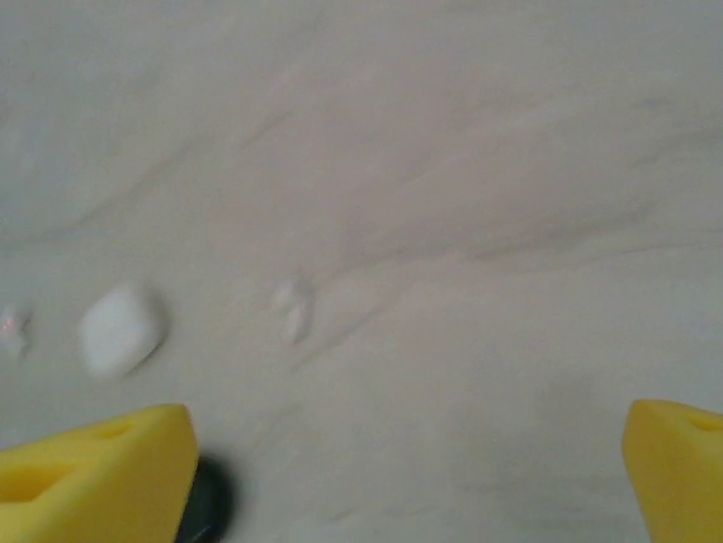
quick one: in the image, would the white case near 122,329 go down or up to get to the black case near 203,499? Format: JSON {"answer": "down"}
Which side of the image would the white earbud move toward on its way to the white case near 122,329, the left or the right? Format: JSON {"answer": "left"}
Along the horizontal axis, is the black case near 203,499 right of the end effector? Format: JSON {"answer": false}
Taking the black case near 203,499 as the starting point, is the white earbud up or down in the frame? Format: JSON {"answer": "up"}
